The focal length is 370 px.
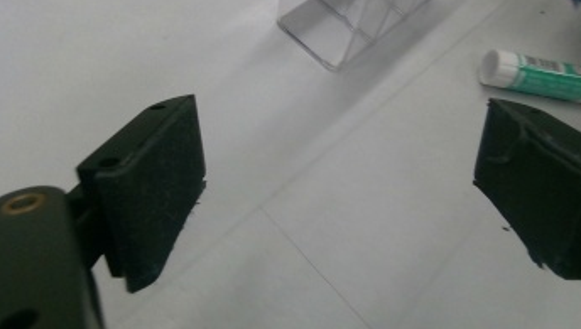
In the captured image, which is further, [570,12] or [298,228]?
[570,12]

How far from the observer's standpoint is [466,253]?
20.1cm

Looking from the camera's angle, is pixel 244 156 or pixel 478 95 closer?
pixel 244 156

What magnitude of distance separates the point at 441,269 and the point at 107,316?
0.547 feet

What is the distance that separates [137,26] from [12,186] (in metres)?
0.118

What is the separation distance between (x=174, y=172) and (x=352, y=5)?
0.228 meters

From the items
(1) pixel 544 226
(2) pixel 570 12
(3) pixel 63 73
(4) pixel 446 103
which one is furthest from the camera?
(2) pixel 570 12

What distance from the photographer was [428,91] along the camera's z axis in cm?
24.4

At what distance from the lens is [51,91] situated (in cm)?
21.2

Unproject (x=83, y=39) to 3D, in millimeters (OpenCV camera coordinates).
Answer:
(-126, -77, 228)

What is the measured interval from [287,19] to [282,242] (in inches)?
6.13

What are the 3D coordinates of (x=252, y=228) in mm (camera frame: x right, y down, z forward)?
(-19, 33, 194)

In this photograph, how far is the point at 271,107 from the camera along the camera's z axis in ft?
0.736

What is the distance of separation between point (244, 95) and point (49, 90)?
108 mm

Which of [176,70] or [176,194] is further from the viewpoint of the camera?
[176,70]

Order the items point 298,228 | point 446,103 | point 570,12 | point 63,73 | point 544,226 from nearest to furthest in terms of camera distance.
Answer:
point 544,226 < point 298,228 < point 63,73 < point 446,103 < point 570,12

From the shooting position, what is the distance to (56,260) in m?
0.058

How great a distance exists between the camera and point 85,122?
0.207m

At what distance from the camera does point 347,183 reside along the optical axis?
8.26 inches

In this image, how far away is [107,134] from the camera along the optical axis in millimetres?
205

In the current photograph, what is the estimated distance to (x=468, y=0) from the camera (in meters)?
0.287

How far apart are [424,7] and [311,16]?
9.4cm

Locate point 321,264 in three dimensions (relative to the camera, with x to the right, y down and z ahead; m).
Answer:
(0.017, 0.051, 0.190)
